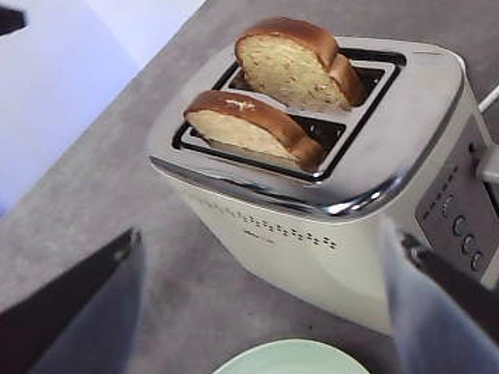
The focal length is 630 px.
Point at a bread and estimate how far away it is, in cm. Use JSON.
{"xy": [238, 120], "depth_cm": 41.3}
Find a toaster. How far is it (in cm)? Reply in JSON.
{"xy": [413, 159], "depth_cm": 37.4}
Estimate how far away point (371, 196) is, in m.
0.37
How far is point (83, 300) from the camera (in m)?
0.10
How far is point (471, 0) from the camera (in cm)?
75.1
